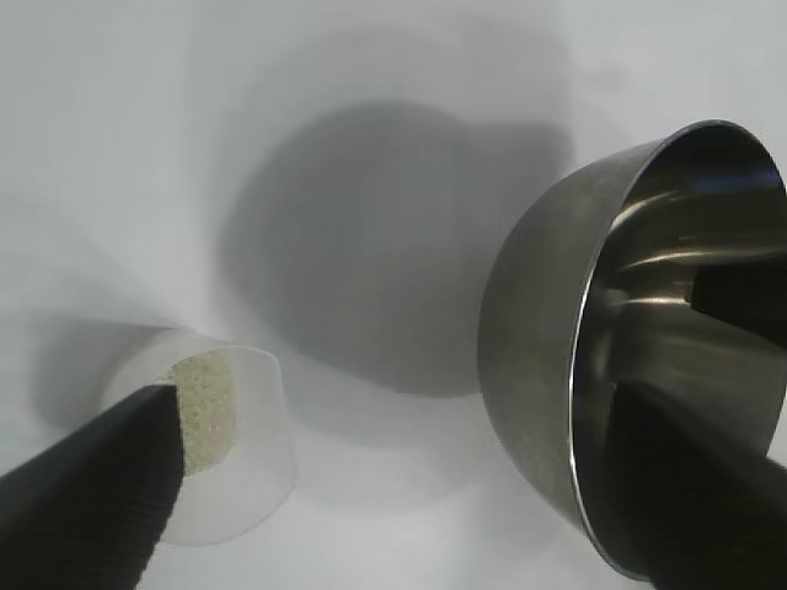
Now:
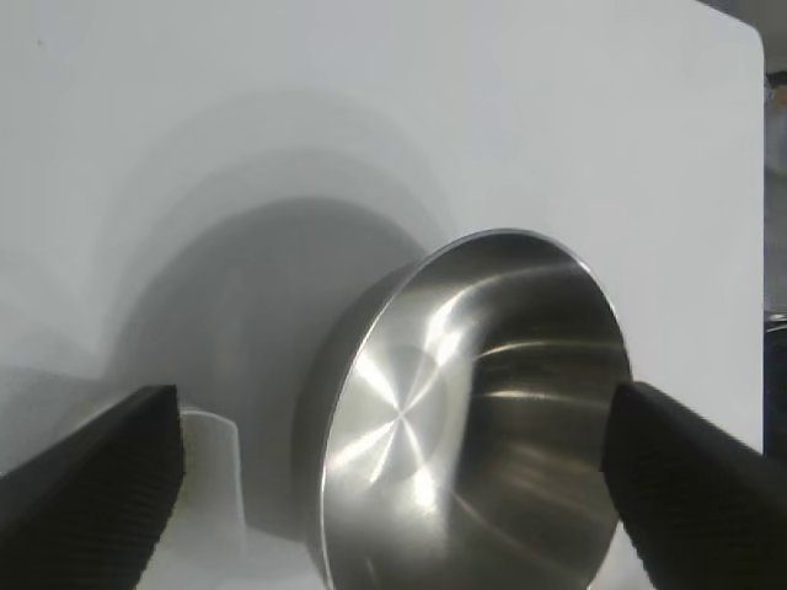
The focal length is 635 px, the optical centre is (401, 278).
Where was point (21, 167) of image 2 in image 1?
[37, 113]
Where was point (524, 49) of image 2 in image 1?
out of view
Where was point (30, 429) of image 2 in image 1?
[76, 375]
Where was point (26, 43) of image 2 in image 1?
out of view
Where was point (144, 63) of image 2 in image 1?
out of view
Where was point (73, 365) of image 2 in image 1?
[111, 311]
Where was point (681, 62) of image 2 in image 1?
out of view
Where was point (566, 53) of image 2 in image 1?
out of view
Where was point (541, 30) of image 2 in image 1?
out of view
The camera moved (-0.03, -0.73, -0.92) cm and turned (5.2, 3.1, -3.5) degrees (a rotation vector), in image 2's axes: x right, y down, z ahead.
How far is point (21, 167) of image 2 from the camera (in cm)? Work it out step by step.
Same point in image 1: (37, 113)
Lens distortion: small
Corrected for the turn = (37, 113) rotated by (-5.2, -3.1, 3.5) degrees = (8, 146)
Parallax in y = 146 - 167 = -21 px
Pixels from centre = 146 - 278 = -132 px
Depth = (focal length * move down - pixels from centre * move ahead) / parallax = (635 * (-0.73) - (-132) * (-0.92)) / (-21) = (-463.55 - 121.44) / (-21) = -584.99 / (-21) = 27.9 cm
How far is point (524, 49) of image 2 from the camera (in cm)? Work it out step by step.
Same point in image 1: out of view, so can't triangulate
Estimated depth ≈ 46.4 cm
